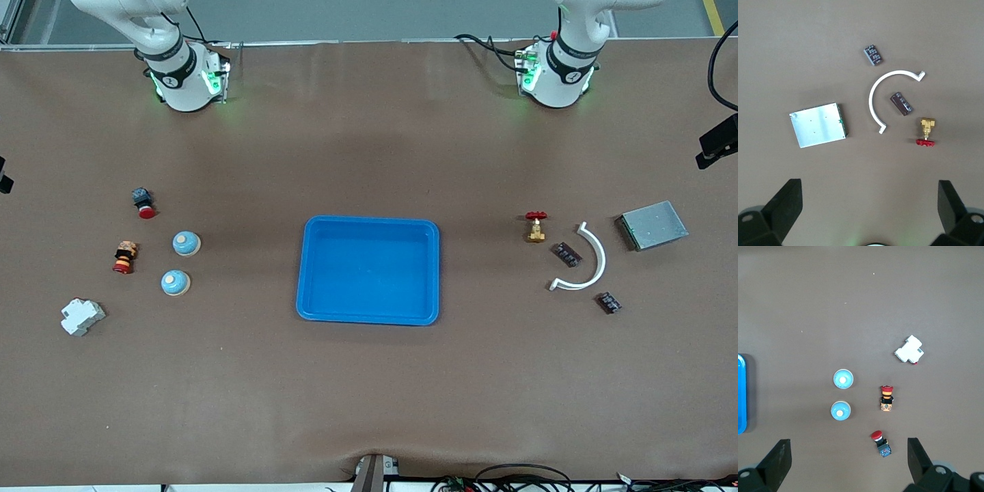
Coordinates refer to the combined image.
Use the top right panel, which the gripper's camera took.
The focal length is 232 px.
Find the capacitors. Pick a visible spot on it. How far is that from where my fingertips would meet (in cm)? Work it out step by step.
Where the fingertips would meet: pixel (869, 192), depth ≈ 16.4 cm
Capacitors: pixel (873, 54), depth ≈ 58.7 cm
Forward = object depth - fingertip depth = 58.7 - 16.4 = 42.3 cm
Right of the fingertips ≈ -1.6 cm
Down from the fingertips ≈ -19.0 cm
Total distance = √(forward² + right² + down²) = √(42.3² + (-1.6)² + (-19.0)²) = 46.4 cm
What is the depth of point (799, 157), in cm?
66.8
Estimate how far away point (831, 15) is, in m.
0.59
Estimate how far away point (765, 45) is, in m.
0.61
